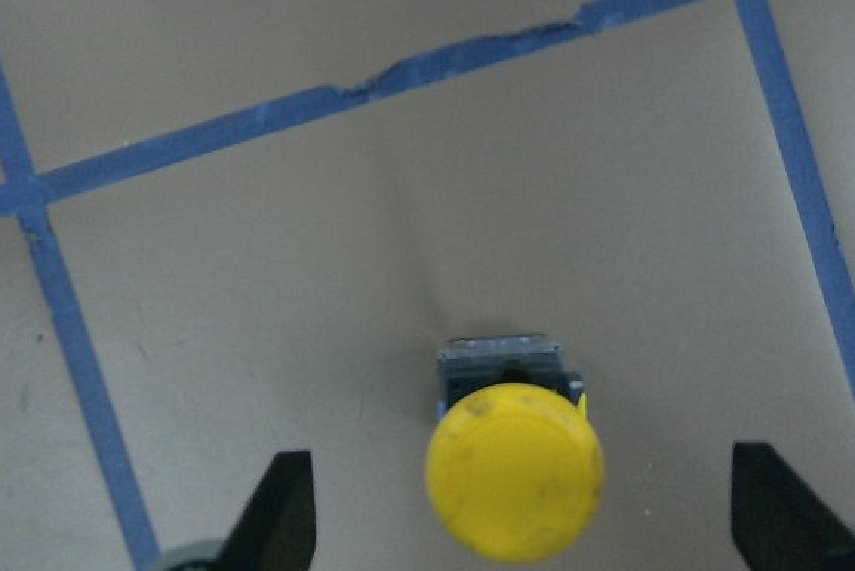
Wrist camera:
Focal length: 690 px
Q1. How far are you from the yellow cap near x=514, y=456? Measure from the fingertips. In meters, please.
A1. 0.019 metres.

